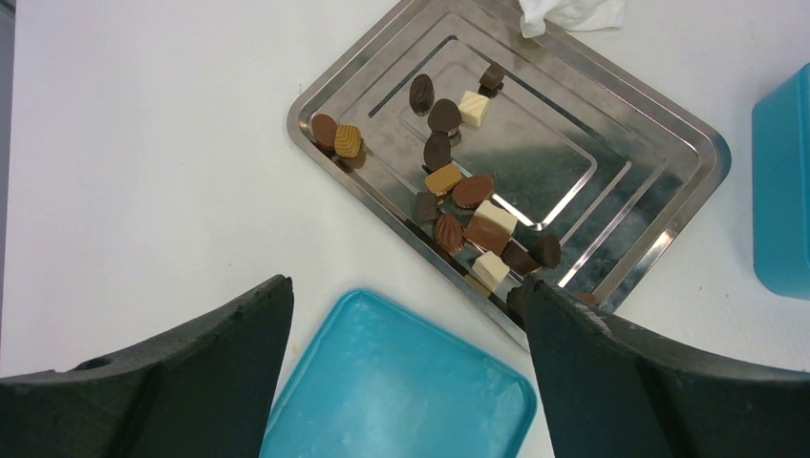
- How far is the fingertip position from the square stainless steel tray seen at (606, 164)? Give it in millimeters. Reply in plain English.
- Roughly 296 millimetres.
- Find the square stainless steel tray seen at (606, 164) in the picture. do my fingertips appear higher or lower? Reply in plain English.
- In the picture, the fingertips appear lower than the square stainless steel tray seen at (606, 164).
